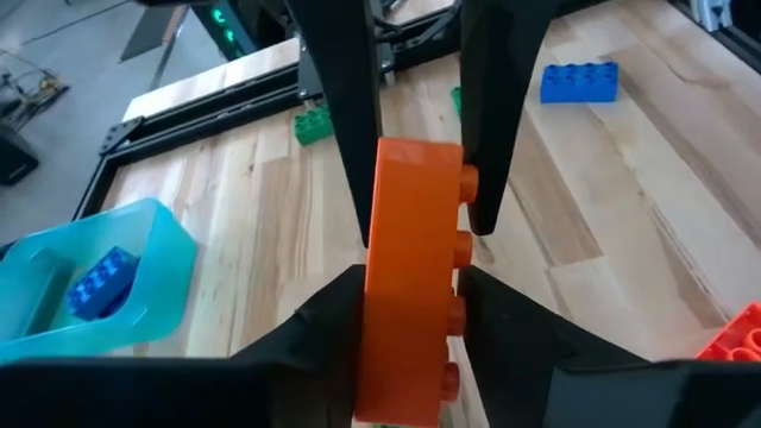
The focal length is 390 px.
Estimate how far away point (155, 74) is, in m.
2.77
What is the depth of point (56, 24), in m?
4.01
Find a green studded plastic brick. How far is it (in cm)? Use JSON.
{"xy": [313, 125], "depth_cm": 43.6}
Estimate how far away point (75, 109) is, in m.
2.85
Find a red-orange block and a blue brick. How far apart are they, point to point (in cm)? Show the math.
Red-orange block: pixel (419, 247), depth ≈ 9.0 cm
Blue brick: pixel (574, 82), depth ≈ 34.9 cm
Gap across the image ≈ 21.1 cm
Depth gap = 34.9 − 9.0 = 25.9 cm
Distance = √(gap across the image² + depth gap²) = √(21.1² + 25.9²) = 33.4 cm
